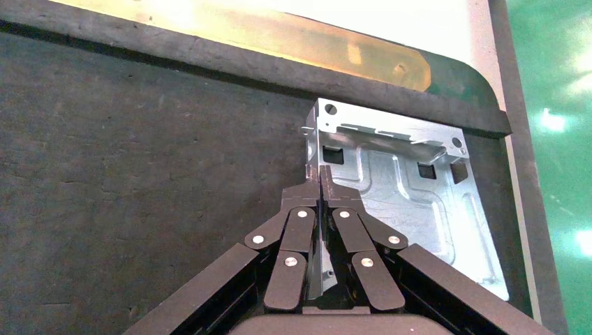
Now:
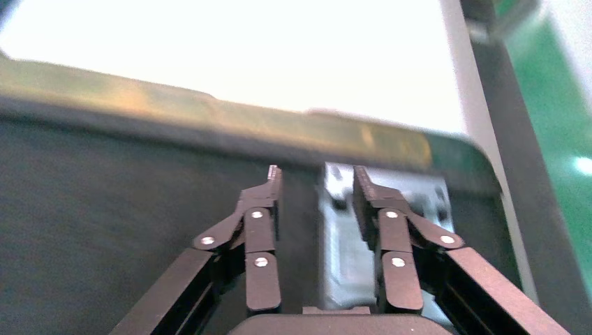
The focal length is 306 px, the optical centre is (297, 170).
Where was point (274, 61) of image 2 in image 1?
out of view
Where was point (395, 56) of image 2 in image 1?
out of view
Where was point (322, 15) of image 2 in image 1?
out of view
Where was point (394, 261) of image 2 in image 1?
on the gripper
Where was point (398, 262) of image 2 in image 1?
on the gripper
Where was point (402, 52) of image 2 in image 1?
out of view
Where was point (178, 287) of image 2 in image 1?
on the gripper
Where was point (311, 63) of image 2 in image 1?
out of view
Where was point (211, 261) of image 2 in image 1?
on the gripper
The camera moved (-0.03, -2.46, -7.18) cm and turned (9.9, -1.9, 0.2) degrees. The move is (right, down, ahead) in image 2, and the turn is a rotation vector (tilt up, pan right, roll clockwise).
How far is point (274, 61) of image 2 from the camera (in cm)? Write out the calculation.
In image 1: out of view, so can't triangulate
Depth by eye ≈ 43.5 cm
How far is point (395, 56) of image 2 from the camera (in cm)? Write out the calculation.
In image 1: out of view, so can't triangulate
Depth by eye ≈ 48.7 cm
